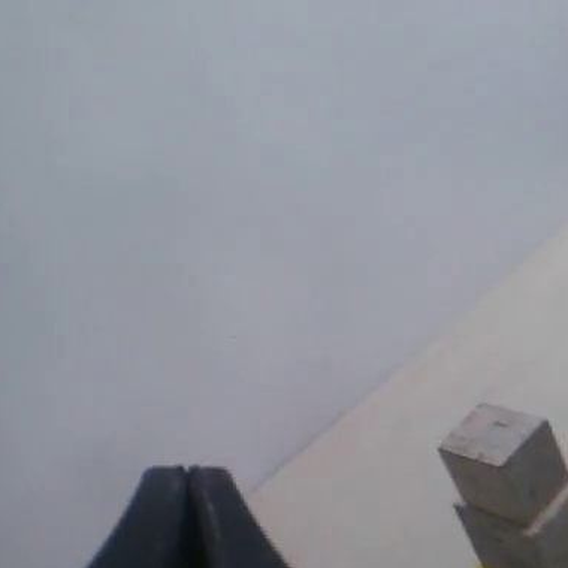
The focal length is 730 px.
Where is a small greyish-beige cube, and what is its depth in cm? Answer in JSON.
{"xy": [502, 456], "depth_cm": 35.3}
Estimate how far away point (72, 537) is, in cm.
72.8
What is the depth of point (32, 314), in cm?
67.9
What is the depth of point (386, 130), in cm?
84.4
